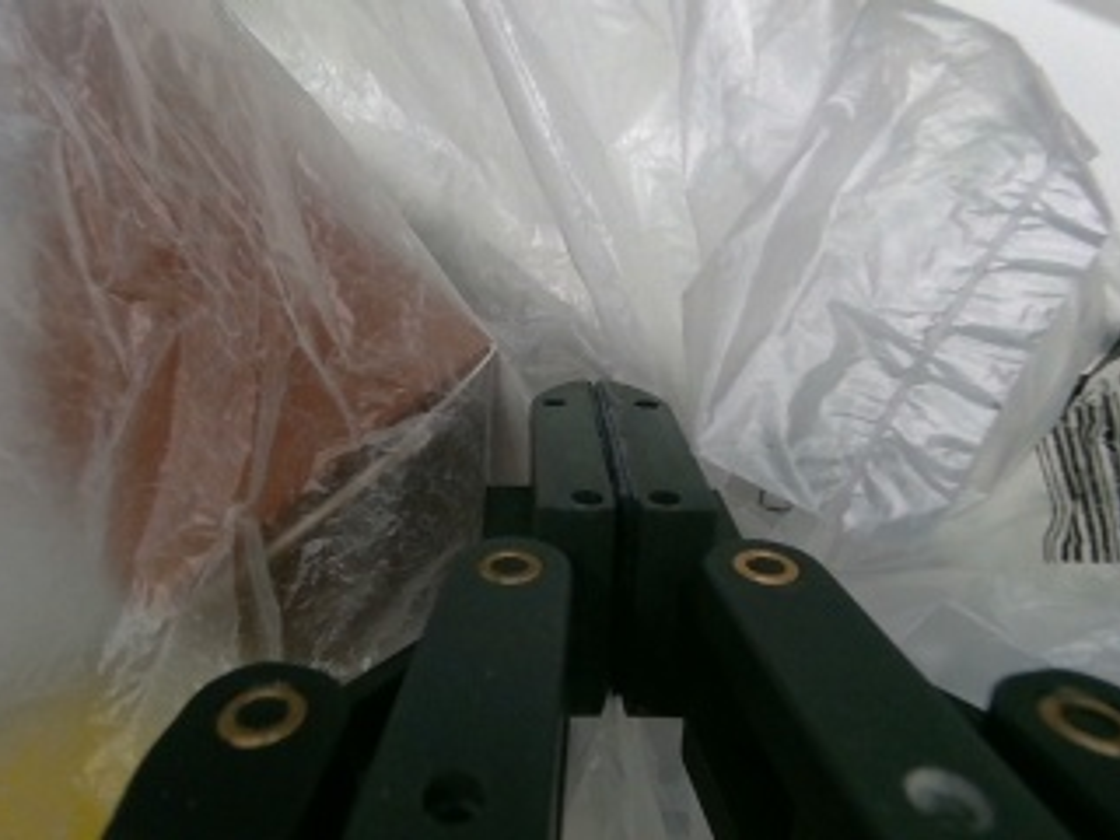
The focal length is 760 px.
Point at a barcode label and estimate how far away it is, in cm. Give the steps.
Position in the image: (1107, 463)
Edge pixels: (1104, 355), (1104, 561)
Size in pixels = 561 - 355 = 206 px
Actual size ≈ 3.5 cm
Distance = focal length * actual size / size in pixels = 760 * 3.5 / 206 = 12.9 cm
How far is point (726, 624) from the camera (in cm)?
6.7
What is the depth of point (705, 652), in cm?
7.4
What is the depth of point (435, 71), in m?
0.174
